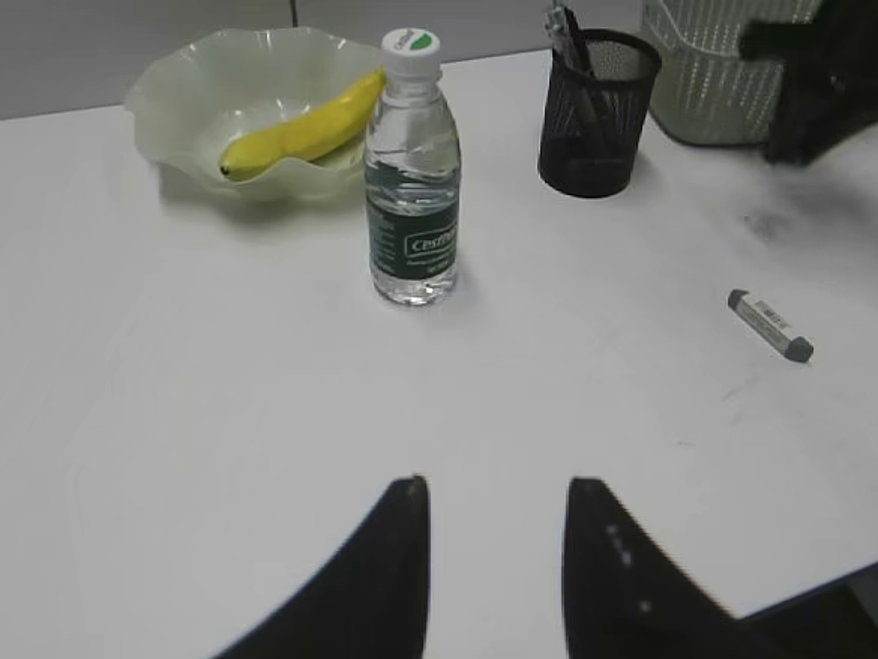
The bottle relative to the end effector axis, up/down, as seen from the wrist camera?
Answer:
5 millimetres up
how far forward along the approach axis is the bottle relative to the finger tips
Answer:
~329 millimetres
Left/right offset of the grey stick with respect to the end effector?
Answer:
185 millimetres to the right
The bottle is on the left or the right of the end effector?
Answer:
left
